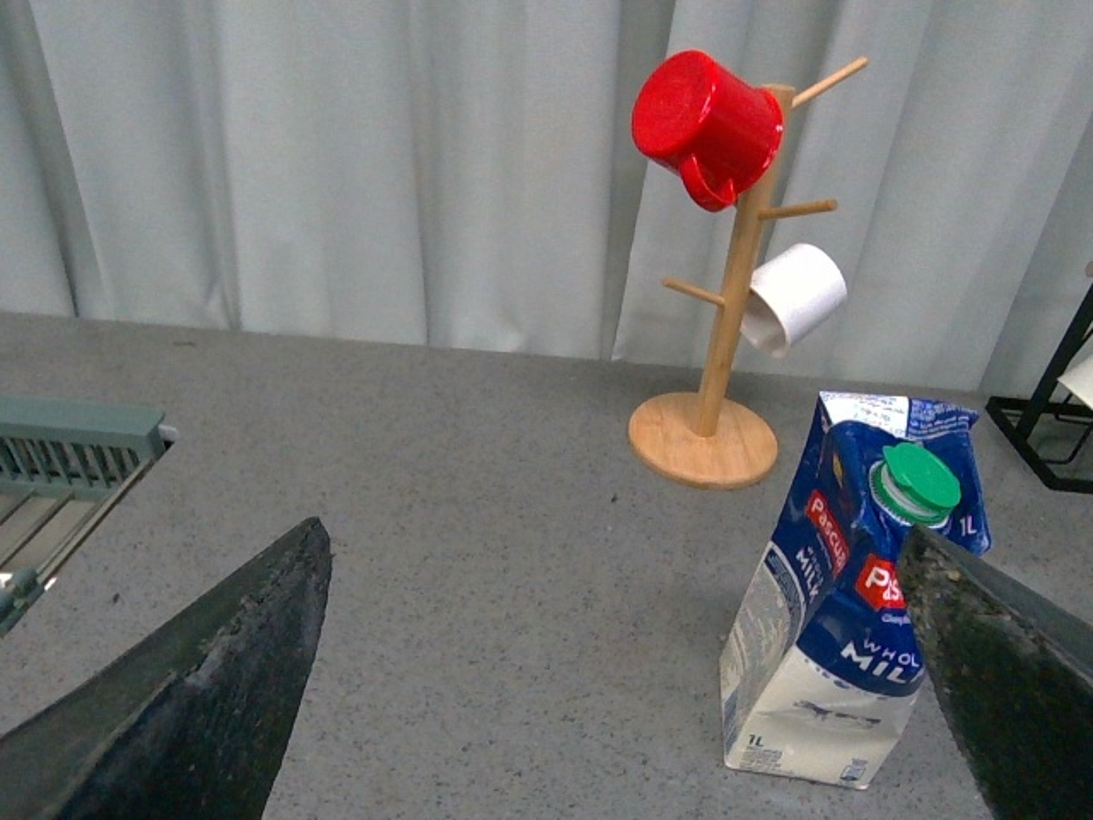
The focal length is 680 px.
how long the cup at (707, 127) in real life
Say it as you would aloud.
Ninety-two millimetres
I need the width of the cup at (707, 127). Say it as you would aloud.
Sixty-five millimetres
